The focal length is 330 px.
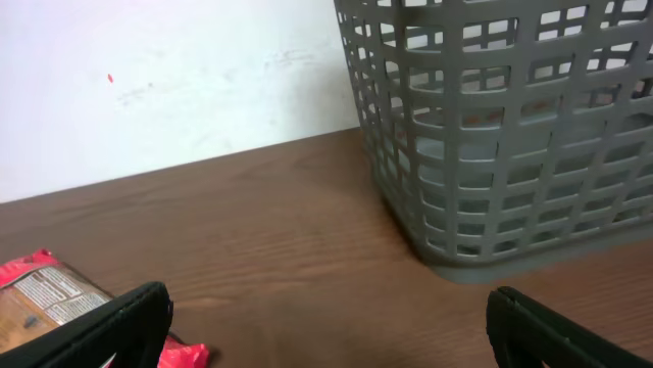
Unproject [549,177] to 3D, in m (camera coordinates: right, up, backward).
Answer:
(0.148, 0.005, -0.220)

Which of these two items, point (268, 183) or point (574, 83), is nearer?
point (574, 83)

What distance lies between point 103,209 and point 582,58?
23.17 inches

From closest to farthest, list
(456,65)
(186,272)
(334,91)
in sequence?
(456,65) → (186,272) → (334,91)

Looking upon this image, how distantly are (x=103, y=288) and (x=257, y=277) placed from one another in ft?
0.563

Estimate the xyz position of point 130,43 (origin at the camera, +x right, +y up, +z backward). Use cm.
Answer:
(-30.3, 21.5, -50.2)

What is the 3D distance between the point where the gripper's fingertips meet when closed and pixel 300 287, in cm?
23.3

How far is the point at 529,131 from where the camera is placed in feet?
0.632

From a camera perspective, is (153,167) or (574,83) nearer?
(574,83)

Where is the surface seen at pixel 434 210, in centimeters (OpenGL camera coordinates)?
(7.9, -1.9, -24.8)

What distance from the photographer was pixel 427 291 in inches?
11.52

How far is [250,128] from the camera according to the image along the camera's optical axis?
60.2cm

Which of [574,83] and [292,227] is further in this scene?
[292,227]

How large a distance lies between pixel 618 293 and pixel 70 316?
45.4cm

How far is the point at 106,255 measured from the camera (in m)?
0.403

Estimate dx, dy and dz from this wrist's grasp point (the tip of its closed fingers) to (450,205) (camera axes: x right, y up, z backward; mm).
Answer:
(87, 18, -138)

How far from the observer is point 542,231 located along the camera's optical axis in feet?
0.860

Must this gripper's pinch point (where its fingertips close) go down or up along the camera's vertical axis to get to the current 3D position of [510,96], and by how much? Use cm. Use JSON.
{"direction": "up", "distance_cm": 8.1}

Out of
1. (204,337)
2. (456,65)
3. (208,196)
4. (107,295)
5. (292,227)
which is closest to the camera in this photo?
(456,65)

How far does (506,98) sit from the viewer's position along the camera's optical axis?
0.178 m

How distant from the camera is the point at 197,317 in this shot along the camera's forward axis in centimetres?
30.3

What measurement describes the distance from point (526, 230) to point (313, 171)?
315 millimetres

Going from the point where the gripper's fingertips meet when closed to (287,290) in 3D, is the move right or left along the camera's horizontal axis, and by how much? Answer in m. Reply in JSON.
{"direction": "left", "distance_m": 0.038}

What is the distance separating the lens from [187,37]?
513 millimetres

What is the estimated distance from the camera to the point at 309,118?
0.615 meters

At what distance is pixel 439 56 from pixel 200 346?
249 mm

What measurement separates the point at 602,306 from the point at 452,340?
0.124m
